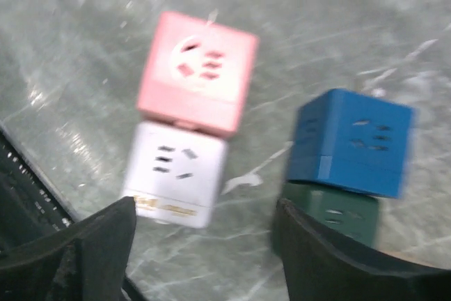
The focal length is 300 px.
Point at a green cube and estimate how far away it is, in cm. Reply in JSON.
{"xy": [342, 209], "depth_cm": 19.3}
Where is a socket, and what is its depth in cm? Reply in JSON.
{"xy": [197, 72], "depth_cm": 17.2}
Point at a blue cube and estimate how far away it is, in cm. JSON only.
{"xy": [349, 150], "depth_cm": 18.3}
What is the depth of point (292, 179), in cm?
22.1
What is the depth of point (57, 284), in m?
0.080
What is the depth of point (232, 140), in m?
0.241
